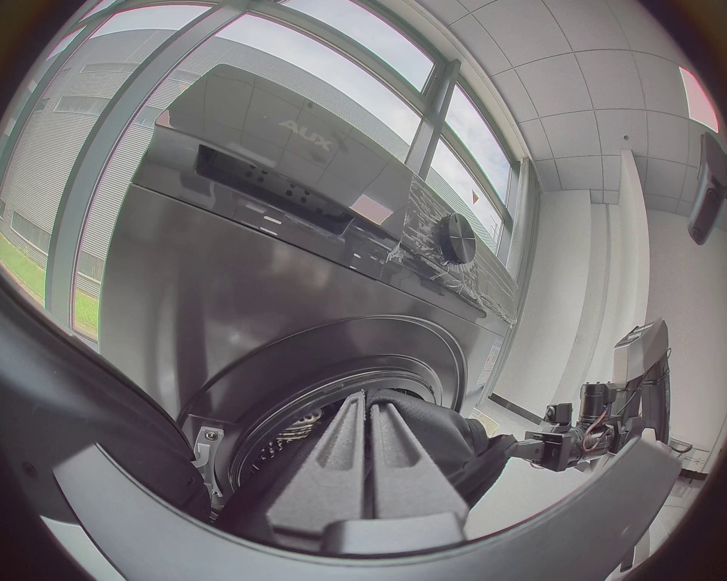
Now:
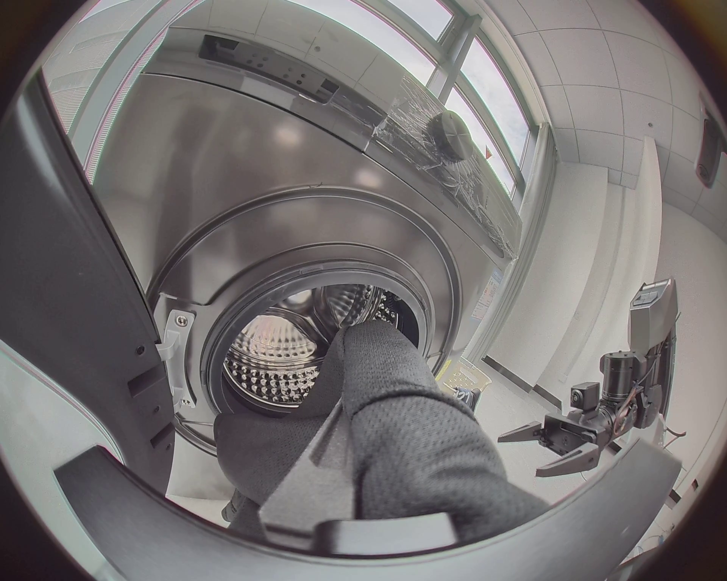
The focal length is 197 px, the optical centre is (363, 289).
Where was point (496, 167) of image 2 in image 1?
[483, 209]
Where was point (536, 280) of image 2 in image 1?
[533, 312]
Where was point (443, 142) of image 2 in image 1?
[449, 249]
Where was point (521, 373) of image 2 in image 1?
[530, 406]
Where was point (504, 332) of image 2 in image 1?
[508, 368]
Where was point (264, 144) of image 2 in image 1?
[282, 287]
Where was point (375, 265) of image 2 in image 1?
[388, 371]
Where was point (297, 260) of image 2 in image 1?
[318, 382]
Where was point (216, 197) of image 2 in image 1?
[238, 341]
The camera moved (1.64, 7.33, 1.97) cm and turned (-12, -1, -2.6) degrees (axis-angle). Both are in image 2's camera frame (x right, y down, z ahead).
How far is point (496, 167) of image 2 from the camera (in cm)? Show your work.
In image 1: (483, 209)
Lens distortion: too large to triangulate
Depth ≈ 133.8 cm
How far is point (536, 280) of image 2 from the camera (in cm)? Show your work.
In image 1: (533, 312)
Lens distortion: too large to triangulate
Depth ≈ 169.4 cm
